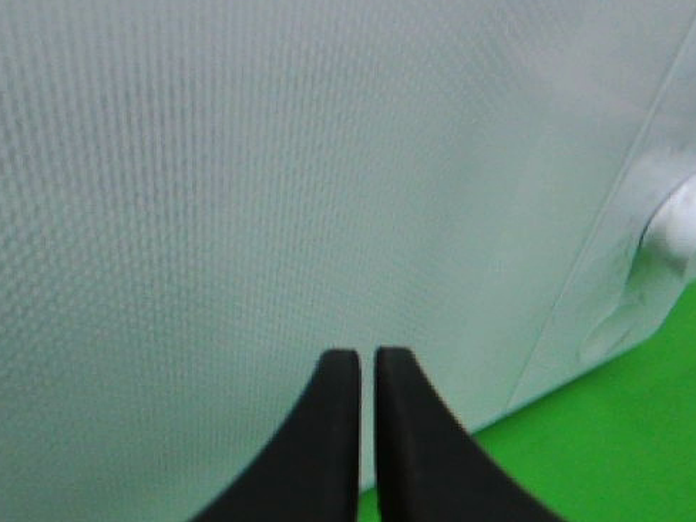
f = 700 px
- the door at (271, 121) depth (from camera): 12.4 cm
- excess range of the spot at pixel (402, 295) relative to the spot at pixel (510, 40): 3.4 cm
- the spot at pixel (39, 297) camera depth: 12.1 cm
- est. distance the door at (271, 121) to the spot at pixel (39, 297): 4.9 cm
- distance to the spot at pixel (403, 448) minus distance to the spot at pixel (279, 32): -2.8 cm
